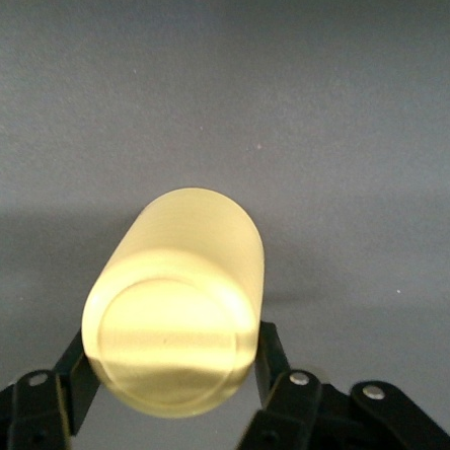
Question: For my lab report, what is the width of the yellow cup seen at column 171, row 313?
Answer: I'd estimate 5.6 centimetres.

